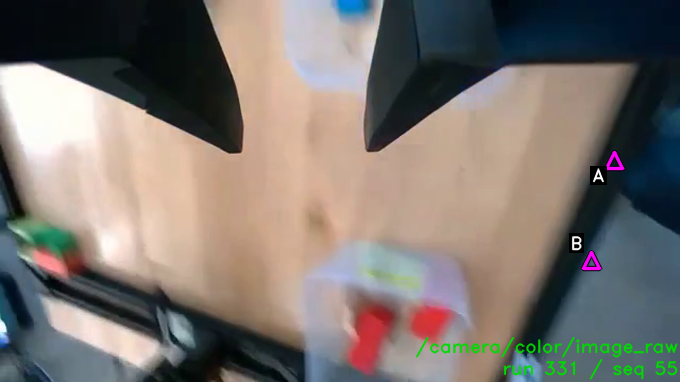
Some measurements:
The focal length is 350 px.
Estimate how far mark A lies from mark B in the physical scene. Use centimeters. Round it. Roughly 9 cm
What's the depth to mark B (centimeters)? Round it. Roughly 29 cm
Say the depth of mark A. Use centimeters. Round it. Roughly 25 cm
